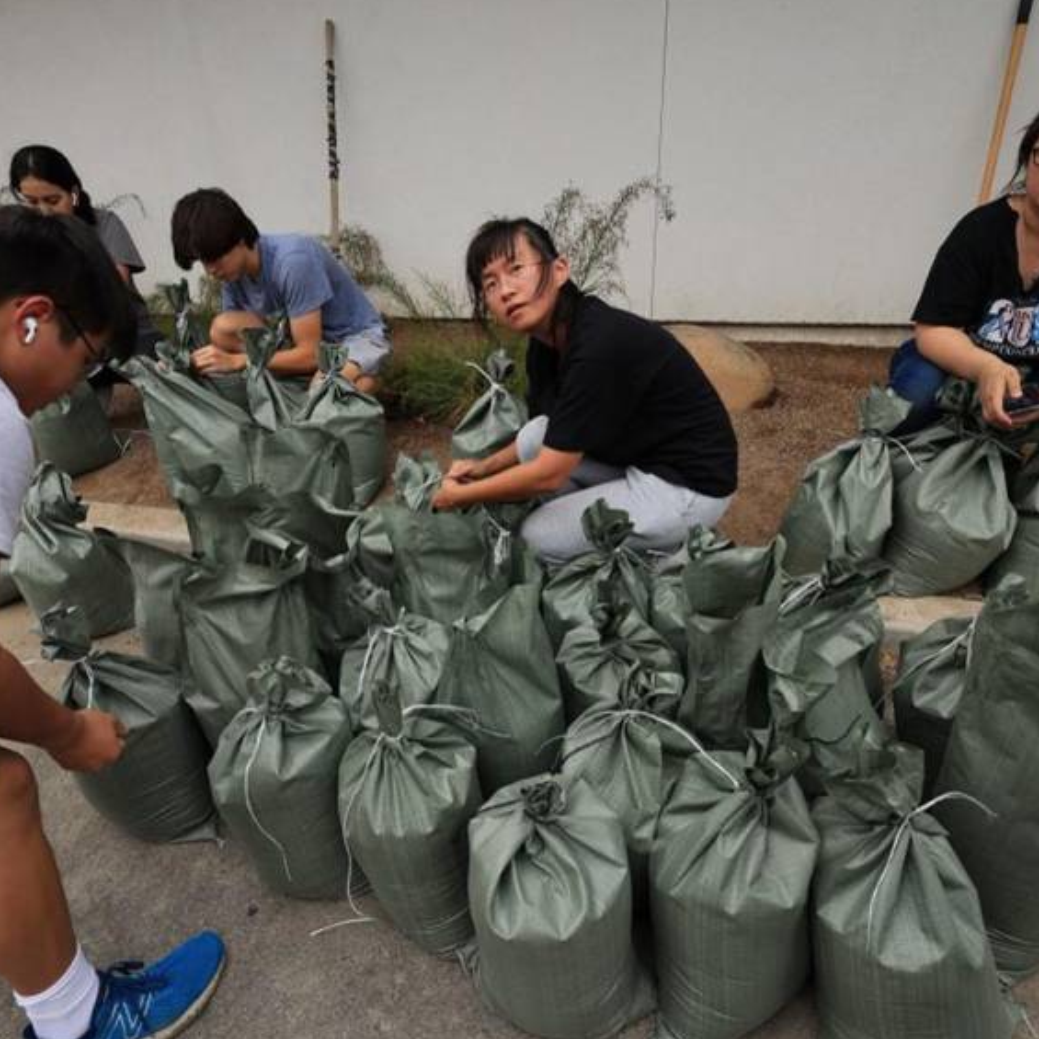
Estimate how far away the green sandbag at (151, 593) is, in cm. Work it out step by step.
Opposite edges: (142, 538), (178, 672)
True size ≈ 34.1 cm
Size in the image = √((178 − 142)² + (672 − 538)²) = 139 px
Focal length ≈ 800 px
Distance from the camera = focal length × true size ÷ size in the image = 800 × 34.1 ÷ 139 = 196.3 cm
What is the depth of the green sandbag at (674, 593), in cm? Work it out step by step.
Opposite edges: (716, 529), (664, 640)
True size ≈ 27.9 cm
Size in the image = √((716 − 664)² + (640 − 529)²) = 123 px
Distance from the camera = focal length × true size ÷ size in the image = 800 × 27.9 ÷ 123 = 181.5 cm
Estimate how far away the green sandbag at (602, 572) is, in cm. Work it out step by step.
Opposite edges: (602, 501), (559, 647)
True size ≈ 36.3 cm
Size in the image = √((602 − 559)² + (647 − 501)²) = 152 px
Distance from the camera = focal length × true size ÷ size in the image = 800 × 36.3 ÷ 152 = 191.1 cm
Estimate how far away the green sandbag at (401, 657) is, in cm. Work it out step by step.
Opposite edges: (374, 587), (374, 727)
True size ≈ 29.9 cm
Size in the image = 727 − 587 = 140 px
Distance from the camera = focal length × true size ÷ size in the image = 800 × 29.9 ÷ 140 = 170.9 cm
